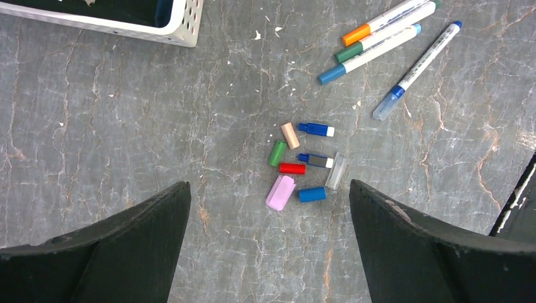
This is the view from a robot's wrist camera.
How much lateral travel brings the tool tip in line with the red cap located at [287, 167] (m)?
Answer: right by 0.021 metres
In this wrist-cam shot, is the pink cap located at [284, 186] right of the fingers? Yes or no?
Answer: yes
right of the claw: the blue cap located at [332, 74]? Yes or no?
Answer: yes
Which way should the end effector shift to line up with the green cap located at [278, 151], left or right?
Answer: right
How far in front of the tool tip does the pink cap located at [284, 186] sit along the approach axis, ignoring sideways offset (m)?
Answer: 0.093 metres
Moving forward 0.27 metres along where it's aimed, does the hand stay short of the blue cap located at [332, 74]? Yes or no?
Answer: no
